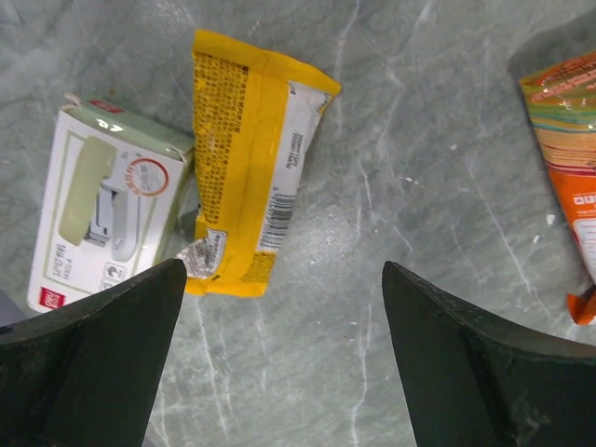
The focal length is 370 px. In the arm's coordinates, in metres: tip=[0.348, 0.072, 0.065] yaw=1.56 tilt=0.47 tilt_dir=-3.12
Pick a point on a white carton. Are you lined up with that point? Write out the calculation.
White carton: pixel (102, 200)
Going straight down, the gripper lands at: (303, 219)
Error right in the image ~ -0.086 m
Error up in the image ~ 0.025 m
Image right, in the arm's axes = (cos(yaw), sin(yaw)) = (cos(1.56), sin(1.56)) = (0.011, 1.000)
Image up, in the arm's axes = (-sin(yaw), cos(yaw)) = (-1.000, 0.011)
Move = error right * image right + error up * image up = -0.086 * (0.011, 1.000) + 0.025 * (-1.000, 0.011) = (-0.026, -0.086) m
Goal = tip + move = (0.348, 0.072) + (-0.026, -0.086) = (0.322, -0.014) m
Distance to move = sqrt((-0.026)**2 + (-0.086)**2) = 0.090 m
Lined up (within 0.02 m)? 0.090 >= 0.02, so no
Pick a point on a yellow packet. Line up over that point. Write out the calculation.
Yellow packet: pixel (248, 158)
Going straight down, the gripper lands at: (303, 219)
Error right in the image ~ -0.023 m
Error up in the image ~ 0.041 m
Image right, in the arm's axes = (cos(yaw), sin(yaw)) = (cos(1.56), sin(1.56)) = (0.011, 1.000)
Image up, in the arm's axes = (-sin(yaw), cos(yaw)) = (-1.000, 0.011)
Move = error right * image right + error up * image up = -0.023 * (0.011, 1.000) + 0.041 * (-1.000, 0.011) = (-0.041, -0.023) m
Goal = tip + move = (0.348, 0.072) + (-0.041, -0.023) = (0.307, 0.049) m
Distance to move = sqrt((-0.041)**2 + (-0.023)**2) = 0.047 m
Lined up before the move (within 0.02 m)? 0.047 >= 0.02, so no
